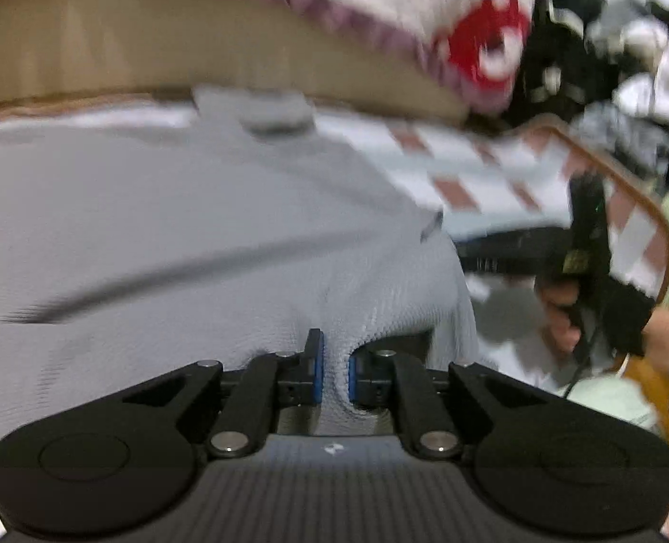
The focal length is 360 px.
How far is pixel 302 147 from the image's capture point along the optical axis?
41.8 cm

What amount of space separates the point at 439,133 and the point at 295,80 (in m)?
0.29

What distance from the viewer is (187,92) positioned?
0.46 m

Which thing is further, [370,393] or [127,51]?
[127,51]

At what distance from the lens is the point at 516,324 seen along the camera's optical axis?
1.147 feet

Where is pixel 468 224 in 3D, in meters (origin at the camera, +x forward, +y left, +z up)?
(0.449, -0.179, 0.062)

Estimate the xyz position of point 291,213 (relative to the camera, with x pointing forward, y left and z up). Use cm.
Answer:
(33.3, 4.1, 5.5)

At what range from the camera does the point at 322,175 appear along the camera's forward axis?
391 millimetres

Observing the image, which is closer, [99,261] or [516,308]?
[99,261]

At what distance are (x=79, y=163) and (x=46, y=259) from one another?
148 mm

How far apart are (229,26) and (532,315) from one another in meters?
0.55

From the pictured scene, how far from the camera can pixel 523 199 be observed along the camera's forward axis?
57.3 centimetres

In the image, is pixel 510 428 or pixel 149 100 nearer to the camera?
pixel 510 428

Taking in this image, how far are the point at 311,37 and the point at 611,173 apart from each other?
610 millimetres

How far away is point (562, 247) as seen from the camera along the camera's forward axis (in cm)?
23.2

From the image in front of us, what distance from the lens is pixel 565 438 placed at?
0.06 m

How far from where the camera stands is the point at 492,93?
0.58 metres

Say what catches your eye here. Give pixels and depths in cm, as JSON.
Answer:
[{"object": "grey ribbed knit garment", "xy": [175, 226], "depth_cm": 27.9}]
